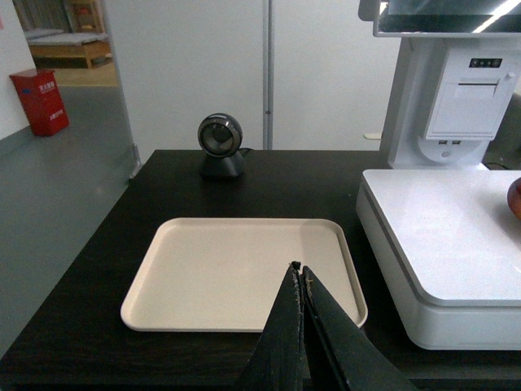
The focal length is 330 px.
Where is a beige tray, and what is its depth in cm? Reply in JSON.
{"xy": [210, 273], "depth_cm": 47.6}
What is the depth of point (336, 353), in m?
0.07
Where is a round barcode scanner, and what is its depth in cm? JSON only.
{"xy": [220, 134], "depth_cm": 67.8}
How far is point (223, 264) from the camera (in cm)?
49.1
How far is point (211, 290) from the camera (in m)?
0.45
